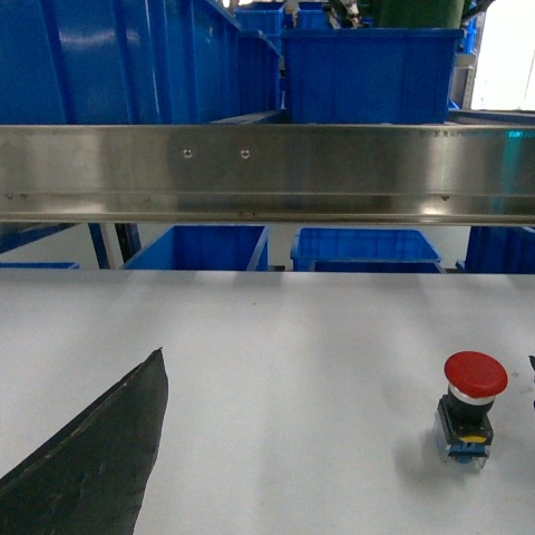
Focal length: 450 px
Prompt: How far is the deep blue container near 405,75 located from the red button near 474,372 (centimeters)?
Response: approx. 75.3cm

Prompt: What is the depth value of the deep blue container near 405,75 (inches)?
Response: approx. 34.4in

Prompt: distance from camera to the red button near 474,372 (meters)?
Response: approx. 0.278m

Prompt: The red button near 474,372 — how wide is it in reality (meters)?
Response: approx. 0.037m

